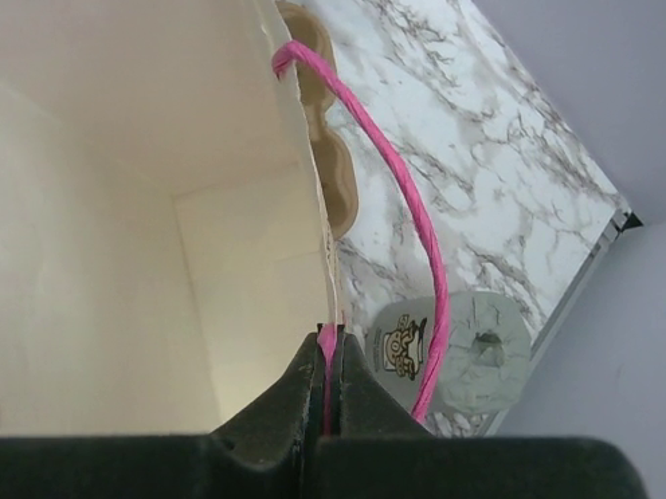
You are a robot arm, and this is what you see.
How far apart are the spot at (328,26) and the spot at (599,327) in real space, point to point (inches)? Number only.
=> 18
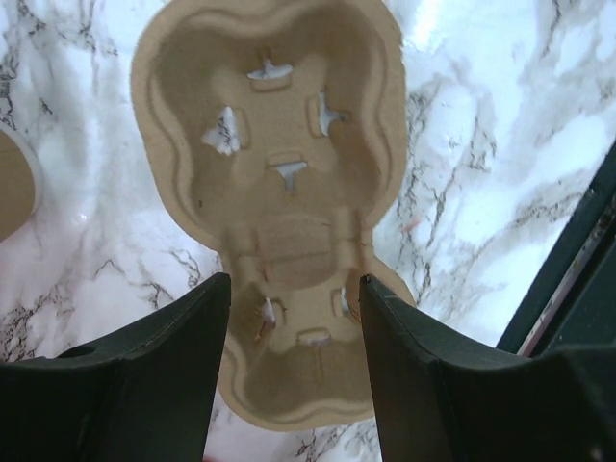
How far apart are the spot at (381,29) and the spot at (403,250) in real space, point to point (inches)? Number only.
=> 5
